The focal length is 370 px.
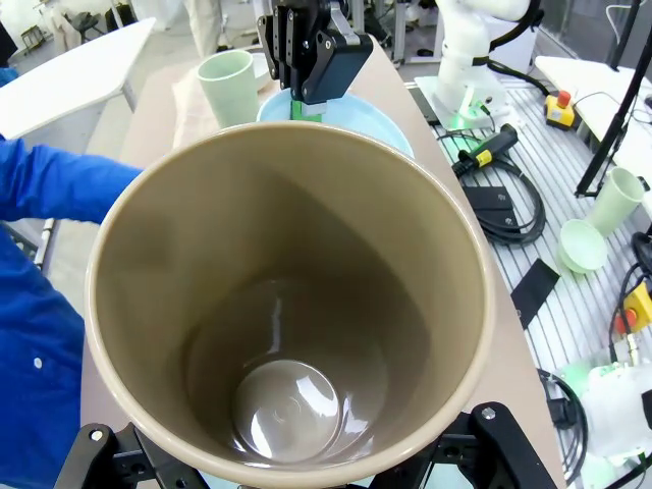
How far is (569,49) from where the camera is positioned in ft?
7.929

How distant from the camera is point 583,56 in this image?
7.456 feet

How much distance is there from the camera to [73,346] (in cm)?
45.6

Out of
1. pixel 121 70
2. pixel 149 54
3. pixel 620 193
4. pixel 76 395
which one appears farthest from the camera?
pixel 149 54

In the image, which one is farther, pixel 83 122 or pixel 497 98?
pixel 83 122

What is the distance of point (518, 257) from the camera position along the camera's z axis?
0.633 m

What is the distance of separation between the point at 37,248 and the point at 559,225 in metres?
2.156

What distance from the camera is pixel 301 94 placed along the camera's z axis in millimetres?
238

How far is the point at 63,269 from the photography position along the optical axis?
1.562 m

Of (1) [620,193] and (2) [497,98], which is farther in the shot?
(2) [497,98]

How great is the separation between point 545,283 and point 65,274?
1925 millimetres

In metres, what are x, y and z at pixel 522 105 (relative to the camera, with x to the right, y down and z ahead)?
(0.574, -0.415, 0.877)

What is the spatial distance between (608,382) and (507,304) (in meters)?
0.235

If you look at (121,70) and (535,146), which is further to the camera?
(121,70)

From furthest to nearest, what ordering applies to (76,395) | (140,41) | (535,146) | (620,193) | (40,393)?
1. (140,41)
2. (535,146)
3. (620,193)
4. (76,395)
5. (40,393)

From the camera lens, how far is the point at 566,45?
2.421 metres

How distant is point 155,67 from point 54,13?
4.617ft

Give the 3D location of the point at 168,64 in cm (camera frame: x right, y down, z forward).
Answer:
(-121.2, -152.3, 256.3)

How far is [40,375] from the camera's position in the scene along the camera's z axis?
14.47 inches

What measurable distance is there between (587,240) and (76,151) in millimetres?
2707

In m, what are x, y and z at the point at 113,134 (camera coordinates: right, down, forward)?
(-1.362, -0.784, 2.120)

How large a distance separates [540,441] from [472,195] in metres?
0.499

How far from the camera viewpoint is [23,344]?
0.354 m
